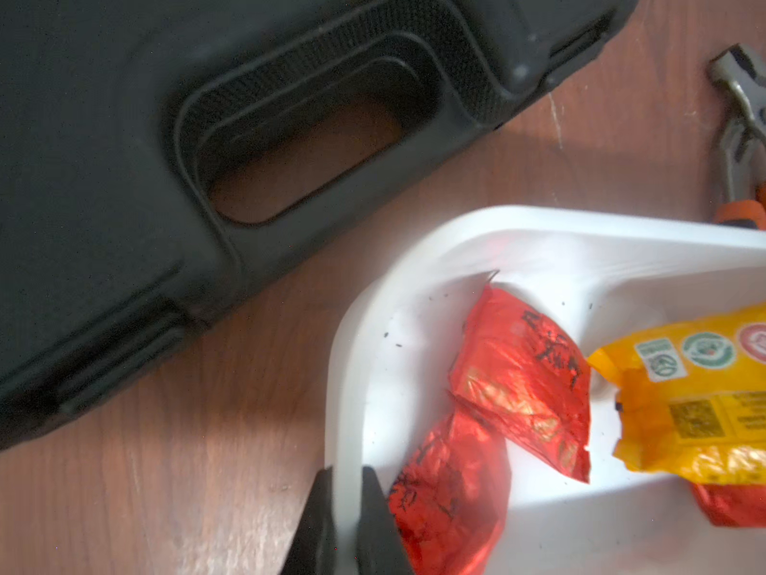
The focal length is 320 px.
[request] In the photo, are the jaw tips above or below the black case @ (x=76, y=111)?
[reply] below
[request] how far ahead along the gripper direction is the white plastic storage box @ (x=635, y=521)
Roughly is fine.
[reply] 4 centimetres
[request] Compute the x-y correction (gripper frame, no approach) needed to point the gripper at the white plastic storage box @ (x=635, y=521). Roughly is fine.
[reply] right by 16 centimetres / down by 9 centimetres
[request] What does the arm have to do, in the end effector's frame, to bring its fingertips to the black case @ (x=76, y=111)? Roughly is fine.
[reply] left by 6 centimetres / up by 9 centimetres / forward by 1 centimetre
